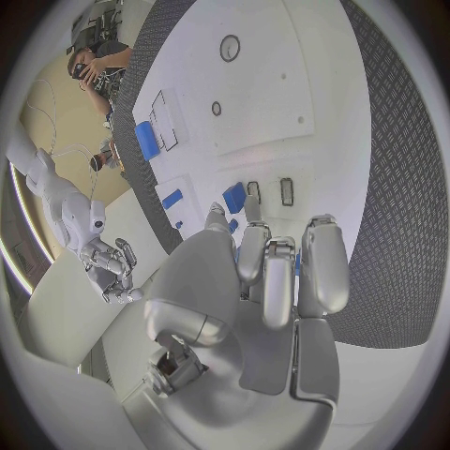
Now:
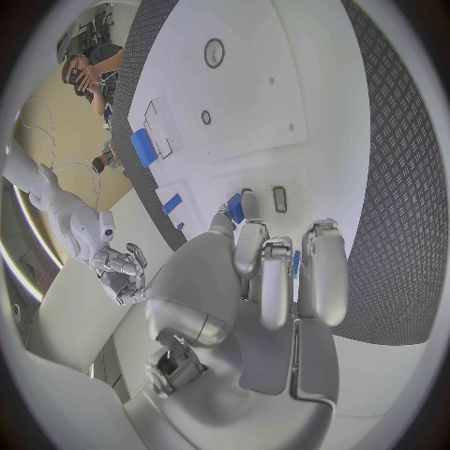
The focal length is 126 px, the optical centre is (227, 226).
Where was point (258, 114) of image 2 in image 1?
[269, 107]
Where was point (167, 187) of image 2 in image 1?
[167, 182]
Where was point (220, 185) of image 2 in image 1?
[225, 178]
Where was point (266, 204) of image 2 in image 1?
[272, 198]
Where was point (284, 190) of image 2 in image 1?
[291, 182]
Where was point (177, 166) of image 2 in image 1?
[180, 160]
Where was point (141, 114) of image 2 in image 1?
[148, 105]
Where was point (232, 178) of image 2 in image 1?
[239, 171]
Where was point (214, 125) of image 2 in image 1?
[224, 116]
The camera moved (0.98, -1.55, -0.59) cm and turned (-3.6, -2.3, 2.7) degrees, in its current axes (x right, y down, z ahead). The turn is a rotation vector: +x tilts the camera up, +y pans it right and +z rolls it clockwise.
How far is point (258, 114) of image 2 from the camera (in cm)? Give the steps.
In image 1: (269, 107)
Lens distortion: too large to triangulate
Depth by eye ≈ 8.3 cm
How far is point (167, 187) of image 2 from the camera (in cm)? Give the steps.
In image 1: (167, 182)
Lens distortion: too large to triangulate
Depth by eye ≈ 23.5 cm
